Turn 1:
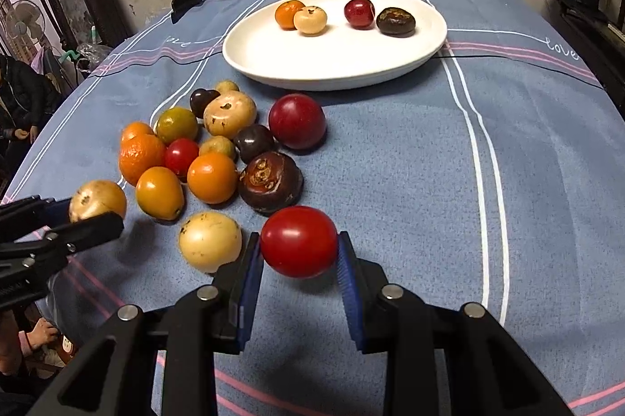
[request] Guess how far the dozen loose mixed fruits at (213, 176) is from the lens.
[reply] The camera sees the dozen loose mixed fruits at (213, 176) at a depth of 0.174 m.
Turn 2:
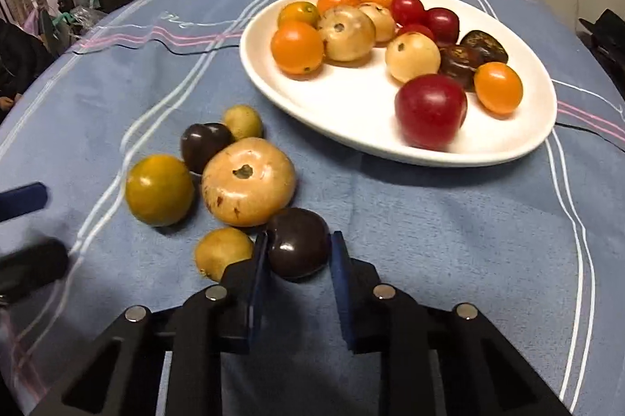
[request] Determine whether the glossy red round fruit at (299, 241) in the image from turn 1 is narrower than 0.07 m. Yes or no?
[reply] yes
